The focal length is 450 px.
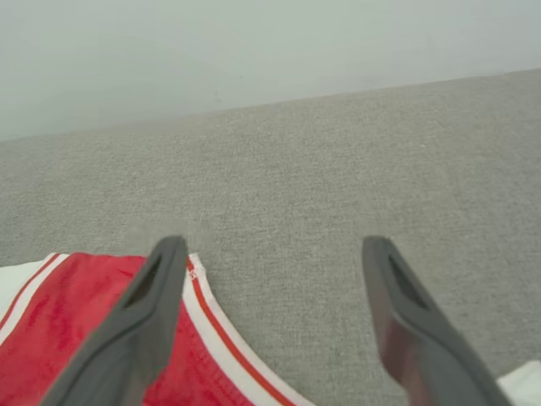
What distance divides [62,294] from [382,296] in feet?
0.660

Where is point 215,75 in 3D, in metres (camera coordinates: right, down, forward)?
(-0.072, -0.163, 0.576)

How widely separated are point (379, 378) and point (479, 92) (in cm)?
28.2

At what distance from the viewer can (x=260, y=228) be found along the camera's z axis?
0.264 metres

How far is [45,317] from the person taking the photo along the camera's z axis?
0.225 meters

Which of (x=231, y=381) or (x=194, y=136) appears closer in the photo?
(x=231, y=381)

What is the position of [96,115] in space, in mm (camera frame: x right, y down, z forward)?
(-241, -121, 616)

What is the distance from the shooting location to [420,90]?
1.313 feet

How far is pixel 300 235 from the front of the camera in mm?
255

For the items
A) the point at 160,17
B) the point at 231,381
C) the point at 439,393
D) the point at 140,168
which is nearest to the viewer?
the point at 439,393

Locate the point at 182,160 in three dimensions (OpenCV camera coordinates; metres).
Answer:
(-0.068, -0.033, 0.344)

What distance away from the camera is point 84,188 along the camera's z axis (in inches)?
13.18

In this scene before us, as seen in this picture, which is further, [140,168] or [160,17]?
[160,17]

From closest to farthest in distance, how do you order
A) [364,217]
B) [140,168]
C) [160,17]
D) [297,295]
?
[297,295] < [364,217] < [140,168] < [160,17]

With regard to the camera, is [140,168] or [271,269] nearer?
[271,269]

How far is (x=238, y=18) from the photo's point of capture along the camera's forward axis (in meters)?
0.532

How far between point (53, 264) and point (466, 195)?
9.69 inches

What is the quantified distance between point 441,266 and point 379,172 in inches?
3.44

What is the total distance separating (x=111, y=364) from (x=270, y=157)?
0.868ft

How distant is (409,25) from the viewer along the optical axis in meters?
0.531

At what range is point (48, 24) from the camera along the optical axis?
544 millimetres

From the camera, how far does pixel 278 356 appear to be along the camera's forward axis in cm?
19.7

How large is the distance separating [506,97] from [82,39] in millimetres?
481
